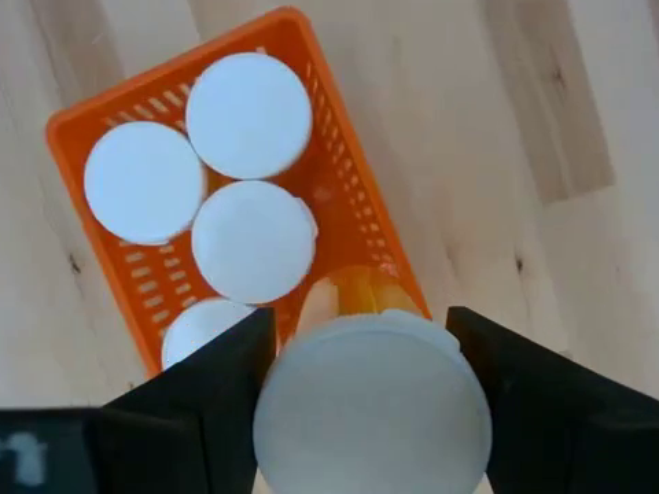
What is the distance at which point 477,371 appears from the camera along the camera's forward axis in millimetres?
89

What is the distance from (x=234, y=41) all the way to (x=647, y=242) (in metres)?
0.216

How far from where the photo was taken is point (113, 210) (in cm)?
16.3

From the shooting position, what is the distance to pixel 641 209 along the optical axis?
221 mm

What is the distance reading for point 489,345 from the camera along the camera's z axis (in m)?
0.084

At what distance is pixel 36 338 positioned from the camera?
0.240m

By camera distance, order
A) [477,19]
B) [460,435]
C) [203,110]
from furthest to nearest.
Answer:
[477,19], [203,110], [460,435]

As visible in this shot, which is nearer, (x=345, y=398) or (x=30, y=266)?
(x=345, y=398)

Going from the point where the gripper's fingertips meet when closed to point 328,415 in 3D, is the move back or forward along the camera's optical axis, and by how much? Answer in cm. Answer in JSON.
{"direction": "back", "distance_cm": 2.9}

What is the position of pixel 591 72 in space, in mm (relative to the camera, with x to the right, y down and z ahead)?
(128, -86, 218)

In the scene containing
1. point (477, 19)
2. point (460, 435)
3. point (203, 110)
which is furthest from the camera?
point (477, 19)

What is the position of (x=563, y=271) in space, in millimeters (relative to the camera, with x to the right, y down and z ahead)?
(118, 12, 224)

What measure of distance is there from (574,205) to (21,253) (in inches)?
11.47

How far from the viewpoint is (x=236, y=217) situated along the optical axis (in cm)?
16.0

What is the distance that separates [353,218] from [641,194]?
0.474ft

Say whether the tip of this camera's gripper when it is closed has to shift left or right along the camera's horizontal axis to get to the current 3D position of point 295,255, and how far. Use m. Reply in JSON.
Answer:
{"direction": "left", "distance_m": 0.021}

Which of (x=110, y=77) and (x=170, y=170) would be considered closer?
(x=170, y=170)

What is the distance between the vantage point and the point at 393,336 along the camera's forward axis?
80 millimetres

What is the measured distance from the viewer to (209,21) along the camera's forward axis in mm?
226

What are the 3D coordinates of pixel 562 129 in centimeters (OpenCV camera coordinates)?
(11.5, -5.8, 22.0)

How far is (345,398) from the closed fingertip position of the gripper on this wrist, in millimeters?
31

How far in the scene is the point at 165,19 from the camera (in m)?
0.227

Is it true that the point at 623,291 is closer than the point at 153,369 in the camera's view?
No

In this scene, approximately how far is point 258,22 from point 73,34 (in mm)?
125

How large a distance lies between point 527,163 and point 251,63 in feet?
0.472

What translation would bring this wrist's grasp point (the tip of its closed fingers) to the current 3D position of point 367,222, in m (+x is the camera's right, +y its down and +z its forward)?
(0.008, -0.031, 0.090)
